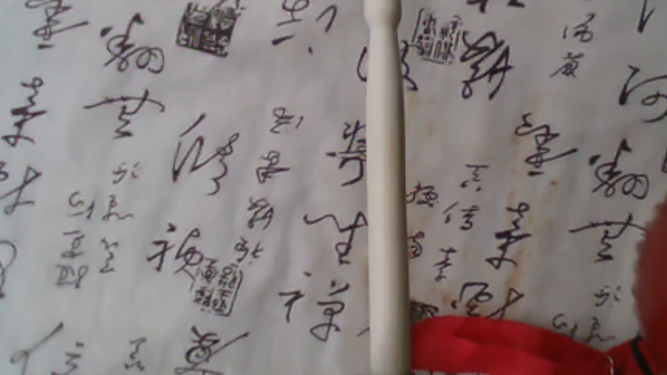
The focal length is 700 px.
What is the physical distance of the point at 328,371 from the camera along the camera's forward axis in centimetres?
42.9

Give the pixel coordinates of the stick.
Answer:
[386, 188]

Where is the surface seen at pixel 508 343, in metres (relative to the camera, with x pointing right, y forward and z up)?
(0.104, 0.409, -0.093)

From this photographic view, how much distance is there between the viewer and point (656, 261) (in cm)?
35.4

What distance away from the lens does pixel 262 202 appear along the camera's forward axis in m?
0.43

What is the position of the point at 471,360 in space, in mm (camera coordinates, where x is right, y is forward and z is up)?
(83, 414, -104)

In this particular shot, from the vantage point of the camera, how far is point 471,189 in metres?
0.42

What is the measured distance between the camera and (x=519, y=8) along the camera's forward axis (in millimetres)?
422

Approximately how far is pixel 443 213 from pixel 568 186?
0.08m

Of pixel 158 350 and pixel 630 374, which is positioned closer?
pixel 630 374

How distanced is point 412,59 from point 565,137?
0.347ft

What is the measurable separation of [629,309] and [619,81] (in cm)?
14.0

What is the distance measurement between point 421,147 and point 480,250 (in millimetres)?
73

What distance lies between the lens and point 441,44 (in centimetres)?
42.6

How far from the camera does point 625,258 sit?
0.42m

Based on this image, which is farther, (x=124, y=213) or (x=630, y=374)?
(x=124, y=213)

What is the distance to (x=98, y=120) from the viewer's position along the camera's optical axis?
44.3 centimetres

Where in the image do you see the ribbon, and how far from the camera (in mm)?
(513, 357), 405 mm
